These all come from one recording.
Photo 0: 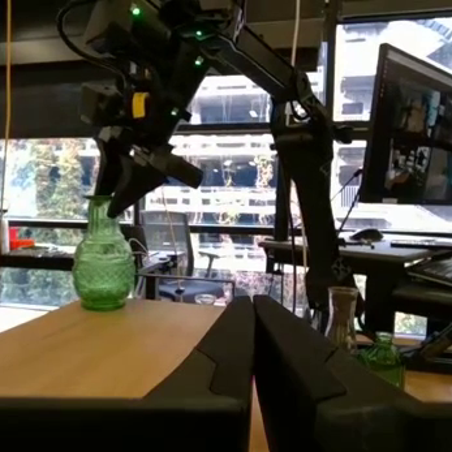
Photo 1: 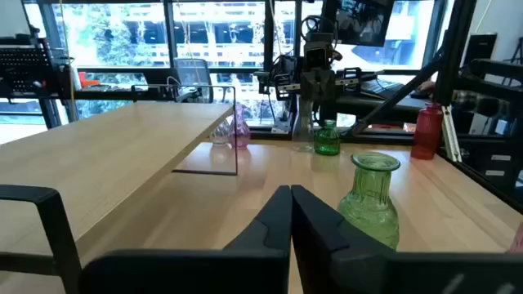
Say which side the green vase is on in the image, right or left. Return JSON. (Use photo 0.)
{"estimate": "left"}
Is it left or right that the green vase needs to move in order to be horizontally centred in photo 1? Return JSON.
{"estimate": "left"}
